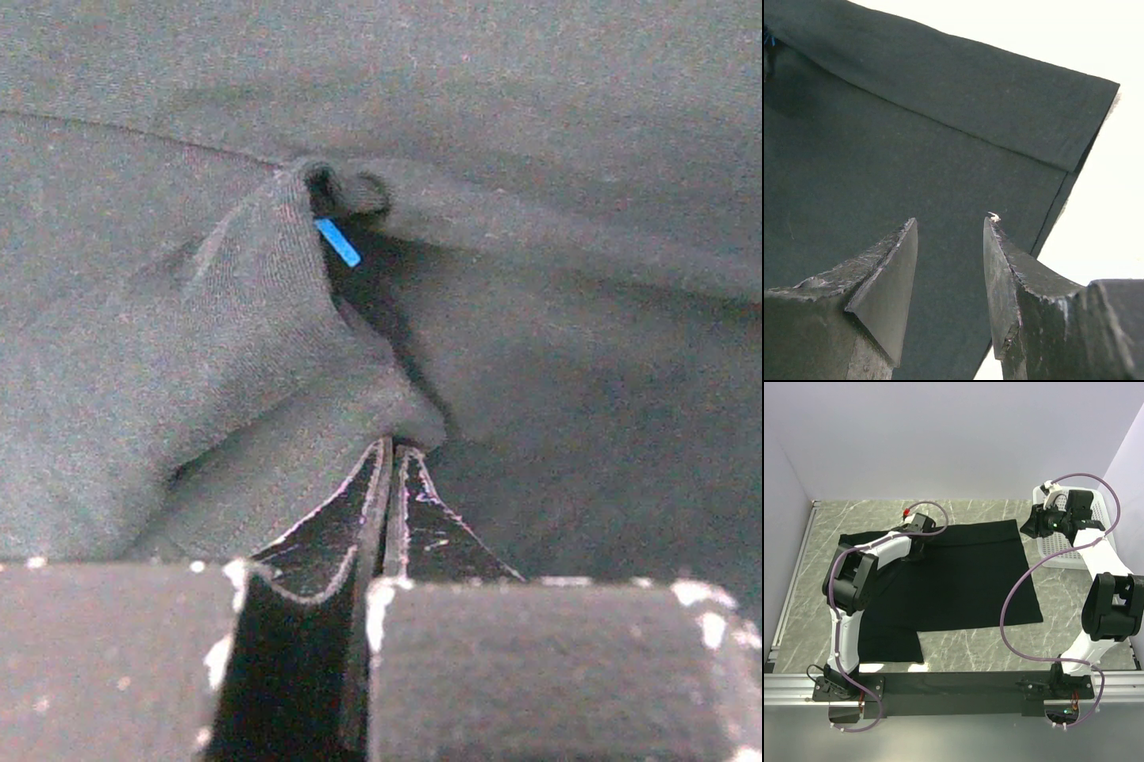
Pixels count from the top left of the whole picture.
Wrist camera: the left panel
The t-shirt at (234, 366) is how far from the camera in mm? Answer in JSON. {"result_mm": 104}
How far are the fingers' ends from the small blue tag at (337, 241) in mm? Answer in JSON. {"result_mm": 52}
Find the left/right offset of the t-shirt at (234, 366) relative to the tips of the gripper. Give it in mm. Answer in JSON. Count left as positive. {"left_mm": 25}
